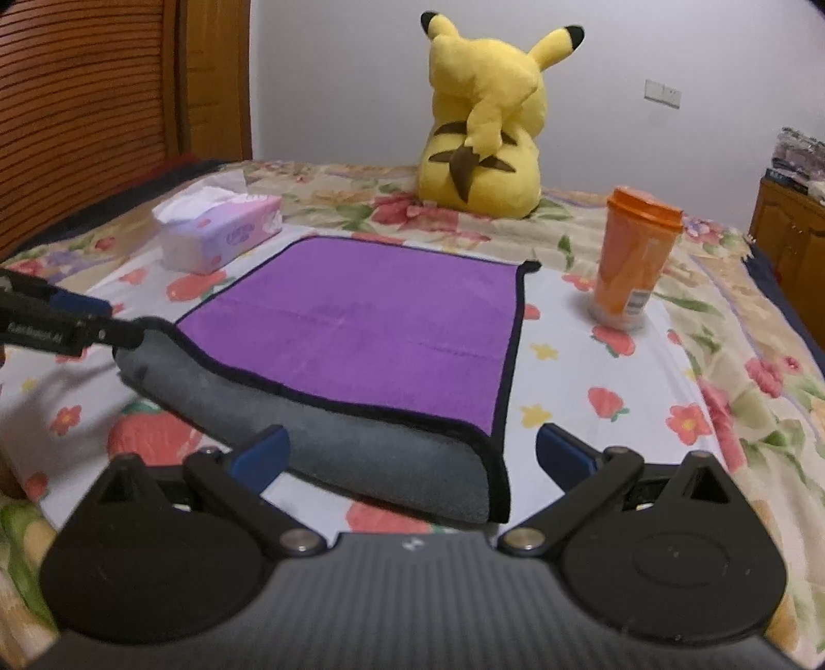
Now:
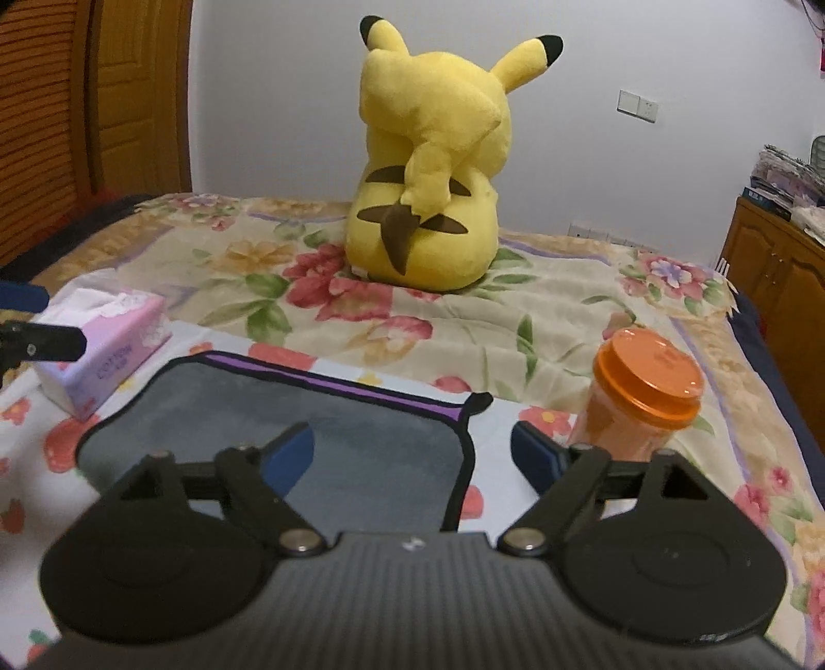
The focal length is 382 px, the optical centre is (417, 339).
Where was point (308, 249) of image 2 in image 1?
[383, 194]
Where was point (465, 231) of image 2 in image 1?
[514, 170]
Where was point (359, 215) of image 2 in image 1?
[430, 159]
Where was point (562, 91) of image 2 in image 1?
[594, 81]
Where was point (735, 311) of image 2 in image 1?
[749, 256]
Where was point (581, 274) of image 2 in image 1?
hidden
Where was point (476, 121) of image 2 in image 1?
[518, 86]
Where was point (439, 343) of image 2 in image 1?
[497, 243]
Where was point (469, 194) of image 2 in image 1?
[516, 144]
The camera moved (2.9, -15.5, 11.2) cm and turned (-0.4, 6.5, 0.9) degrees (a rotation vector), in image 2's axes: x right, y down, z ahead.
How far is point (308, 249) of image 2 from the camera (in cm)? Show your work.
Match in image 1: (383, 194)
Lens distortion: too large to triangulate
Depth by eye ≈ 64.8 cm
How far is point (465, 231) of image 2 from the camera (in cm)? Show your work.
Match in image 1: (514, 170)
Lens distortion: too large to triangulate
Depth by eye ≈ 52.1 cm
